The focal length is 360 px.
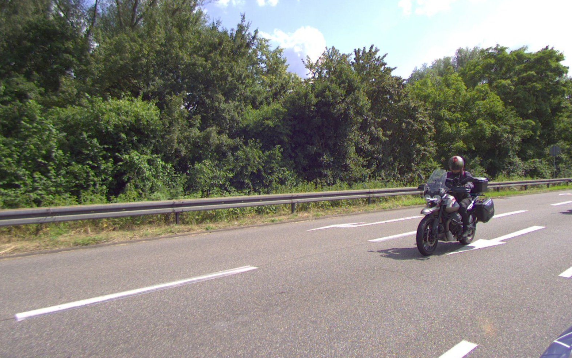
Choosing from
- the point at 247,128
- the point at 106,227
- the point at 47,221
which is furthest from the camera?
the point at 247,128

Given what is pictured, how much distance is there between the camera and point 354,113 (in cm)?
1831

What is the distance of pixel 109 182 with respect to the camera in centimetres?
1152

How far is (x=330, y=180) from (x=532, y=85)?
28.6 meters

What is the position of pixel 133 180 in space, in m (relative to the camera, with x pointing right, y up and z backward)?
(-4.96, -0.05, -11.60)

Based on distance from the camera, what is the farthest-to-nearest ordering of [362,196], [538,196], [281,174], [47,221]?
[538,196] → [281,174] → [362,196] → [47,221]

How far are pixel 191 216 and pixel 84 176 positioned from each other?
3829 millimetres

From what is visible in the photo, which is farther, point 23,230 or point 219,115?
point 219,115

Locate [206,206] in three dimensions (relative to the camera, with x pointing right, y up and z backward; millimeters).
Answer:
(-2125, -697, -9698)

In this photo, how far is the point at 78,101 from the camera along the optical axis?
13694 mm

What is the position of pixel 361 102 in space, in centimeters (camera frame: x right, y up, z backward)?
(376, 369, -1804)

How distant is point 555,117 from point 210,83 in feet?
120

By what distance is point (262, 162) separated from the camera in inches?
595

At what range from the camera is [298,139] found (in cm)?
1684

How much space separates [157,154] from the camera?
1328 cm

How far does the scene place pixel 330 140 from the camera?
1745 cm

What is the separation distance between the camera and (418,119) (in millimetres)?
21381

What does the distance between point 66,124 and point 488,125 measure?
2817cm

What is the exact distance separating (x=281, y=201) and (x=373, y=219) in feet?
9.30

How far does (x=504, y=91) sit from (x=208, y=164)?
3270cm

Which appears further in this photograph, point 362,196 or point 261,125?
point 261,125

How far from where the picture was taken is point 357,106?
18.1 meters
